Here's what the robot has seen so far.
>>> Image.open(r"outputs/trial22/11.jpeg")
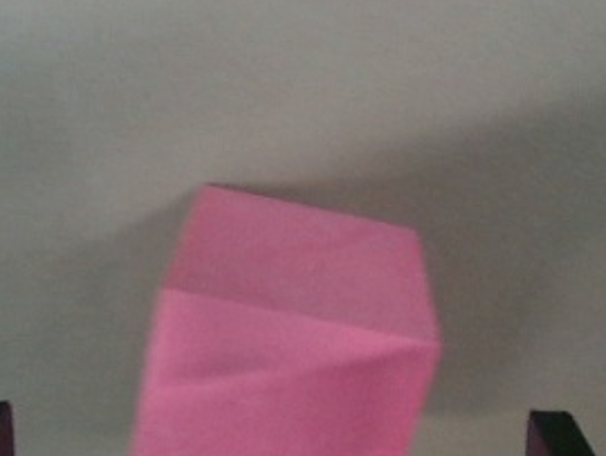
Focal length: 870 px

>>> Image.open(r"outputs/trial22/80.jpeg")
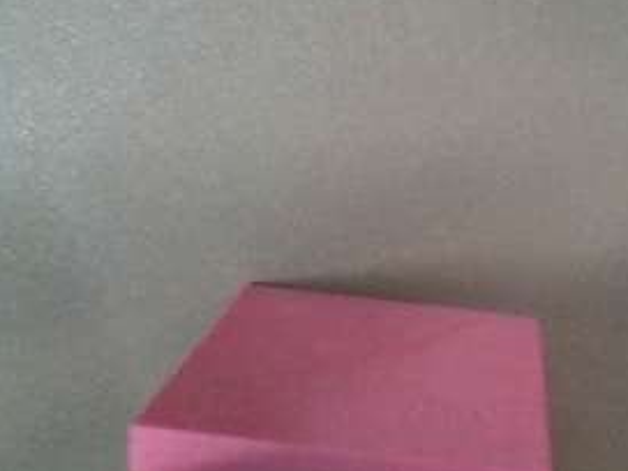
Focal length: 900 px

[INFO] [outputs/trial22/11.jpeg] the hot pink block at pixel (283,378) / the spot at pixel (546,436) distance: 65 mm
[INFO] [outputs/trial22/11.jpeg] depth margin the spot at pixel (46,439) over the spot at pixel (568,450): 134 mm
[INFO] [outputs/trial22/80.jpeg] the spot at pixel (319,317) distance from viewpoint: 169 mm
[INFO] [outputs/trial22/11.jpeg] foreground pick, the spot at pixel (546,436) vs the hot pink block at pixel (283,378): the spot at pixel (546,436)
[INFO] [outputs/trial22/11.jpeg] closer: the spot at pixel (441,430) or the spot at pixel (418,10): the spot at pixel (418,10)
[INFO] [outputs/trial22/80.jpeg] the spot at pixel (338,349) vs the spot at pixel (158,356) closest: the spot at pixel (338,349)
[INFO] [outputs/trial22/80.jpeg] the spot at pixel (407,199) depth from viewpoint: 172 mm
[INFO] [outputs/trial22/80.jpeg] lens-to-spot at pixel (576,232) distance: 166 mm
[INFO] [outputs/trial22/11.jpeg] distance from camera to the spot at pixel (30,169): 236 mm
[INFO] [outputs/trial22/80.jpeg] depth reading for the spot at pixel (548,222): 167 mm
